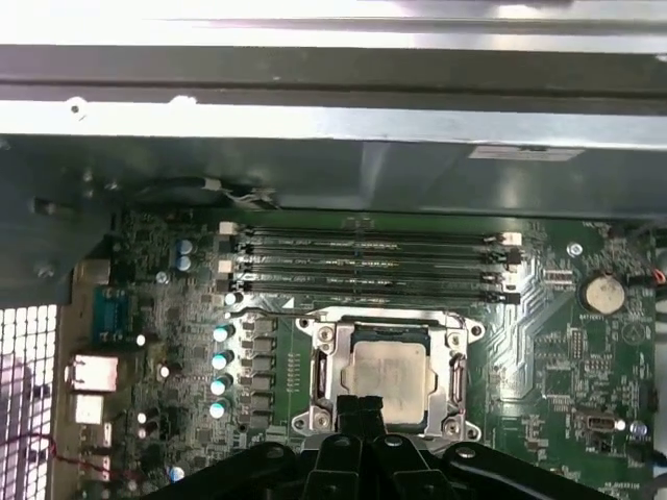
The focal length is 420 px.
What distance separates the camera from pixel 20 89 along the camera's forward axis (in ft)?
0.282

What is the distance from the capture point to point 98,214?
18.2 cm

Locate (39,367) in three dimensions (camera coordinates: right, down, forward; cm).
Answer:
(-13.4, 5.2, 18.8)

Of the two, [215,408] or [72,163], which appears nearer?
[72,163]

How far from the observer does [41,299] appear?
7.38 inches

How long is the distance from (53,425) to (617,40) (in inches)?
10.06

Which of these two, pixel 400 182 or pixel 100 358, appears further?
pixel 100 358

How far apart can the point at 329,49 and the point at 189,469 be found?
23.0 cm

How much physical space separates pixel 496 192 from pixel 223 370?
6.62 inches

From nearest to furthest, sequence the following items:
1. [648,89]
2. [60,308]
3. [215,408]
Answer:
[648,89], [60,308], [215,408]

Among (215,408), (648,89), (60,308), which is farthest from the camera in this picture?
(215,408)

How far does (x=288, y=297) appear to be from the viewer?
0.756ft

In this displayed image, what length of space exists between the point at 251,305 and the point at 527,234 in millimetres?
157

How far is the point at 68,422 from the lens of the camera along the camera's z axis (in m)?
0.206

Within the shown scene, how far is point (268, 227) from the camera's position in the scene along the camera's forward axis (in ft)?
0.756

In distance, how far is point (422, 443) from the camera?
116 mm

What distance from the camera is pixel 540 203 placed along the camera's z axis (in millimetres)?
195

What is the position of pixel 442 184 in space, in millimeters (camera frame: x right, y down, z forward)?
(45, -28, 167)

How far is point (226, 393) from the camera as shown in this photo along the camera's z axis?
0.230 m

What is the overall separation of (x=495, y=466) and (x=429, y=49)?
0.320ft

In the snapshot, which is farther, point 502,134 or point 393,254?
point 393,254

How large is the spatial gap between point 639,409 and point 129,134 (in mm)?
270

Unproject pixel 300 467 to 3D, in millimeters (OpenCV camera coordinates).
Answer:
(-8, 55, 106)
